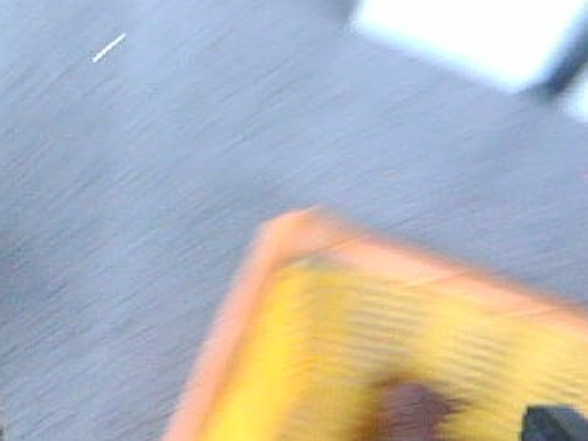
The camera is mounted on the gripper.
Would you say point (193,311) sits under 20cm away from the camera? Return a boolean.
False
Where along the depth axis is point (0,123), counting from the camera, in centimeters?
The camera is 44.8cm from point (0,123).
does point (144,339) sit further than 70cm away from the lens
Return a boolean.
False
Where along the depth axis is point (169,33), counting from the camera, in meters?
It's roughly 0.498m from the lens.
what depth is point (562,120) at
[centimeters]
I'd estimate 52.5cm.
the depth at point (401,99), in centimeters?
The depth is 50.9cm.
